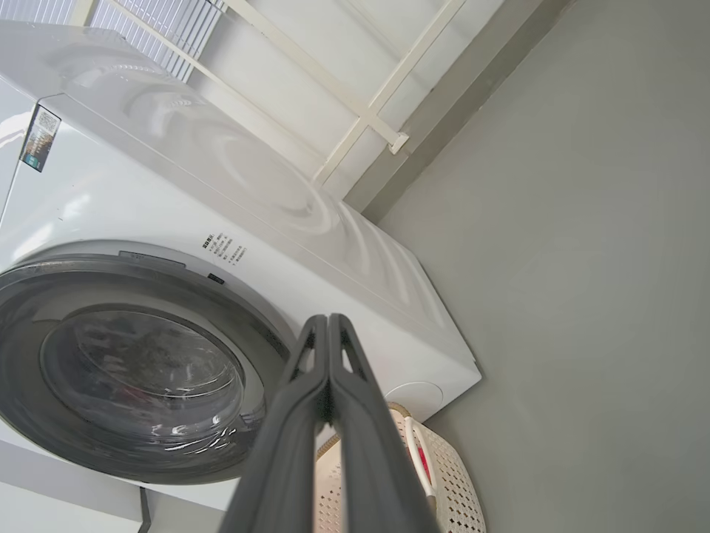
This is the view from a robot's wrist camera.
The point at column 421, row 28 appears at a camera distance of 1.126 m.
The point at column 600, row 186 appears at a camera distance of 0.633 m.
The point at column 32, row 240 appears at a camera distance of 0.378 m.
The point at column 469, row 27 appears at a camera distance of 1.190 m.
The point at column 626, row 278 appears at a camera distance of 0.521 m.
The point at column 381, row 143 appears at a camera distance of 1.273 m.
